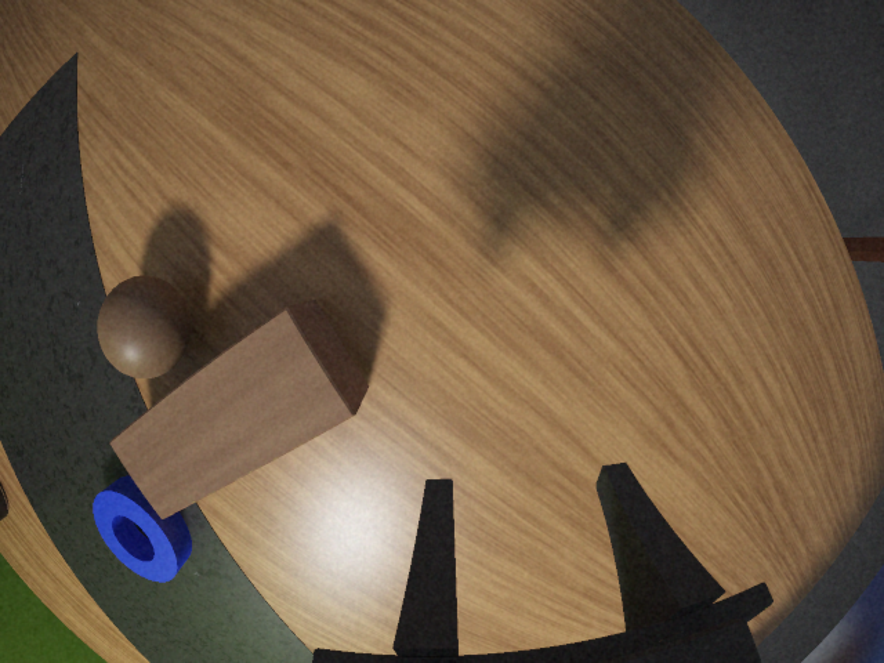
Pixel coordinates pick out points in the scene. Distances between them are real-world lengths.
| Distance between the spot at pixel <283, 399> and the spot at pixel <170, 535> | 125 millimeters |
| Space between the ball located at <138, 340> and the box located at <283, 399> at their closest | 9 millimeters |
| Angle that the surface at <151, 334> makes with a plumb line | 41° |
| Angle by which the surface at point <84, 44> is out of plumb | 90° |
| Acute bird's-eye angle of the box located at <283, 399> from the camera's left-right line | 30° |
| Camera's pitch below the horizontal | 81° |
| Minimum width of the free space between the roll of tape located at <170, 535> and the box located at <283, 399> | 26 millimeters |
